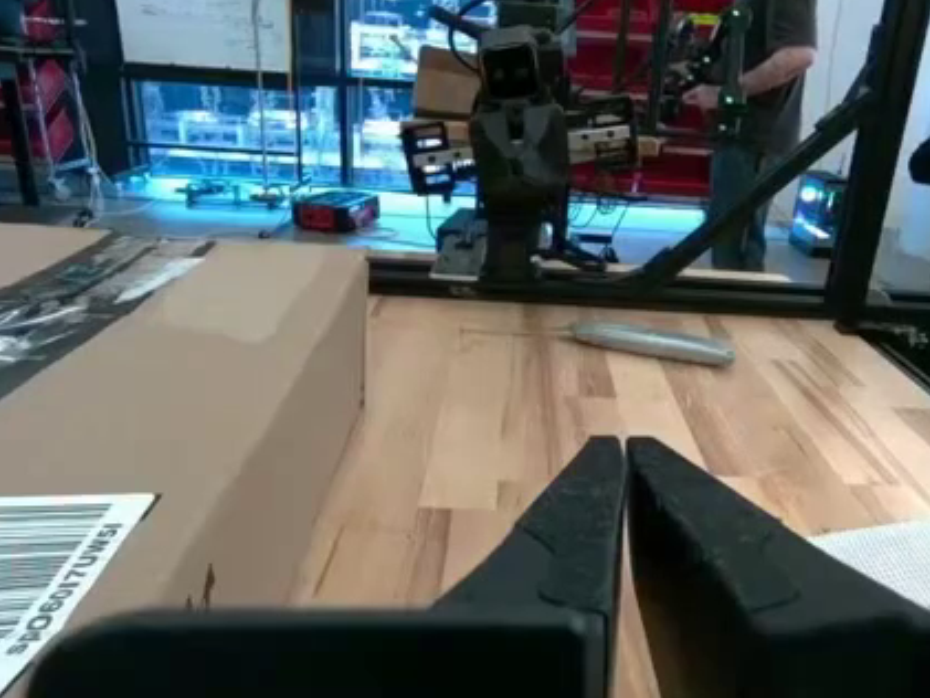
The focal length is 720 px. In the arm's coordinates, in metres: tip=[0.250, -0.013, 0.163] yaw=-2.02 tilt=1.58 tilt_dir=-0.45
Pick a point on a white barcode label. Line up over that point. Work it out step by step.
White barcode label: pixel (3, 570)
Going straight down, the gripper lands: below the image
Gap right in the image ≈ -0.142 m
Gap up in the image ≈ 0.047 m
Image right, in the arm's axes = (cos(yaw), sin(yaw)) = (cos(-2.02), sin(-2.02)) = (-0.434, -0.901)
Image up, in the arm's axes = (-sin(yaw), cos(yaw)) = (0.901, -0.434)
Move = gap right · image right + gap up · image up = -0.142 · (-0.434, -0.901) + 0.047 · (0.901, -0.434) = (0.104, 0.108) m
Goal = tip + move = (0.250, -0.013) + (0.104, 0.108) = (0.354, 0.095) m
Distance to move = √(0.104² + 0.108²) = 0.150 m
Lined up to begin with (within 0.02 m)? 0.150 ≥ 0.02, so no
